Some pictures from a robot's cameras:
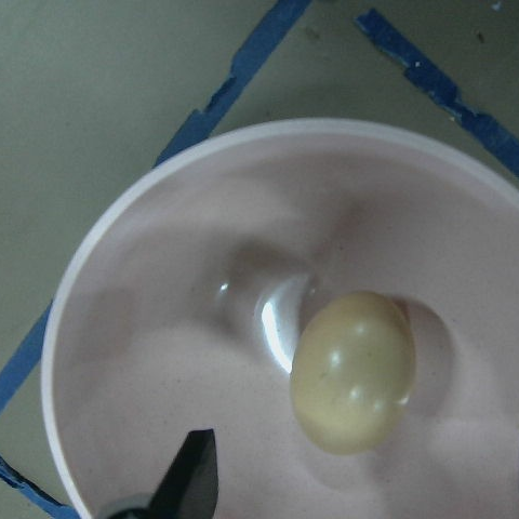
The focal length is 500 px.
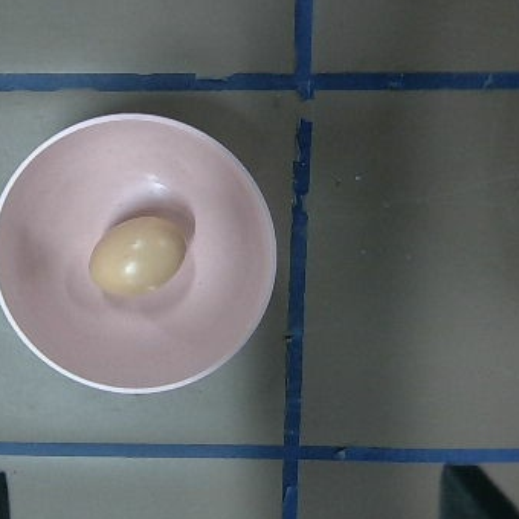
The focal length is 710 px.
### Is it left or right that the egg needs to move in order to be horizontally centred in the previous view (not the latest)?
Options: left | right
left

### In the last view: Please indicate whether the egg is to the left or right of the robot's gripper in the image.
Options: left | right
left

